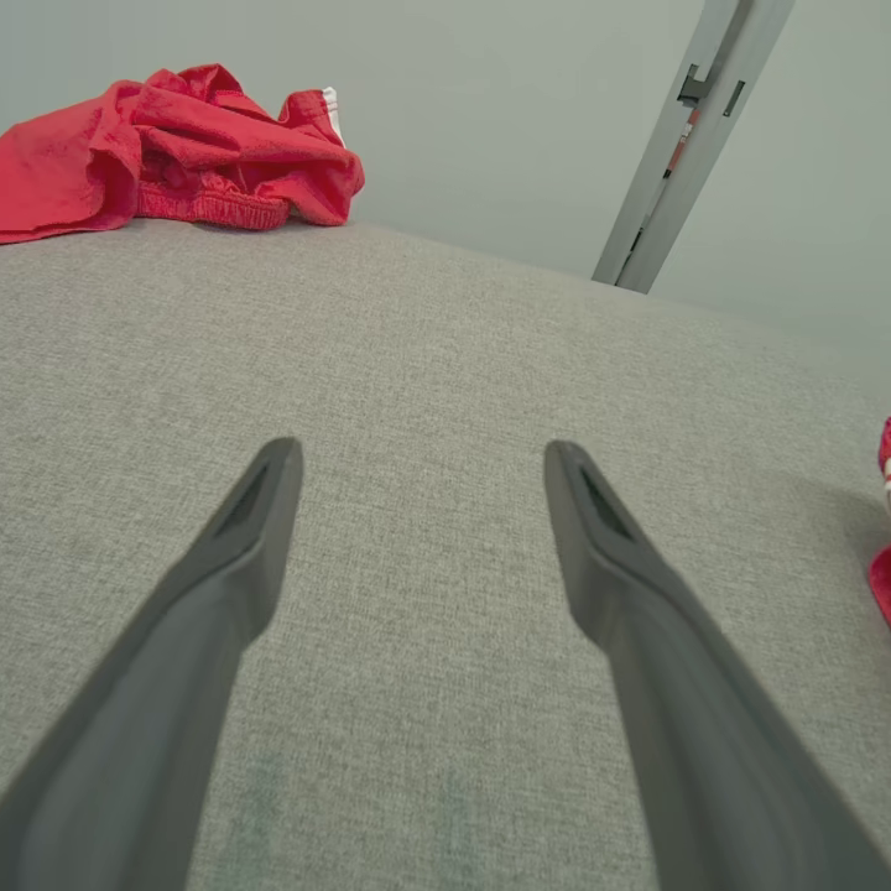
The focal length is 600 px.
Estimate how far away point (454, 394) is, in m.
0.276
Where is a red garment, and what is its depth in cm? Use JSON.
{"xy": [171, 150], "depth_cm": 35.0}
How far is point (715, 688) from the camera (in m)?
0.061
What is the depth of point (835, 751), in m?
0.183
